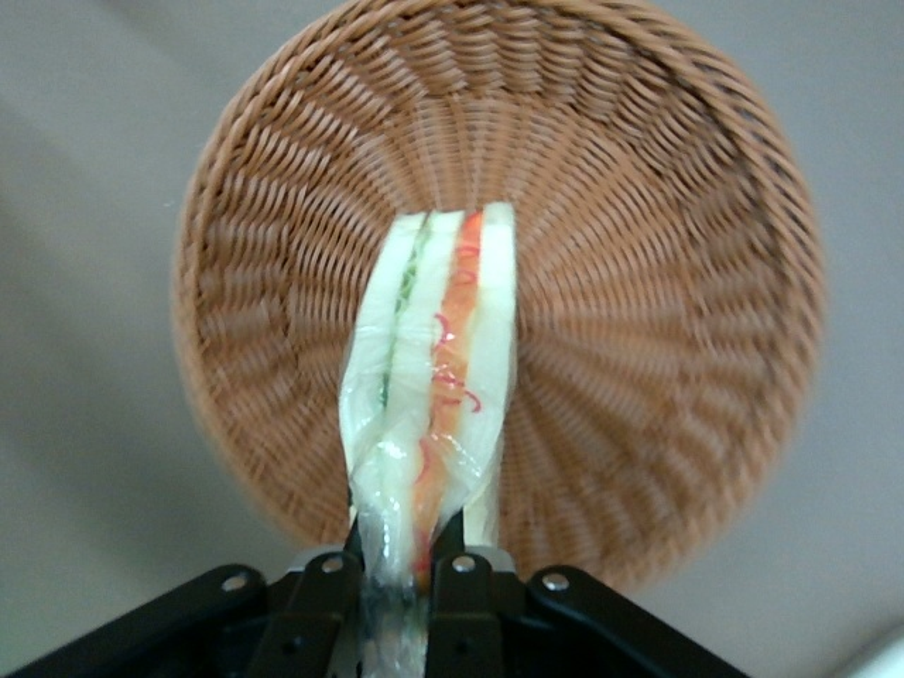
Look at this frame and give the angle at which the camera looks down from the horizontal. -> ~77°
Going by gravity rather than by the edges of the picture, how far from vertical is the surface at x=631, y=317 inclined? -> ~86°
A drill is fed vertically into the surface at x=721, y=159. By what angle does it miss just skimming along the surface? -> ~24°
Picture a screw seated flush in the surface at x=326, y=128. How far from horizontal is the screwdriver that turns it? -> ~32°
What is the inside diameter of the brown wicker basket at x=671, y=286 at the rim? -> ~27.0 centimeters
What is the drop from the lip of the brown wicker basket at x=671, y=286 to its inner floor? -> ~4.6 centimeters
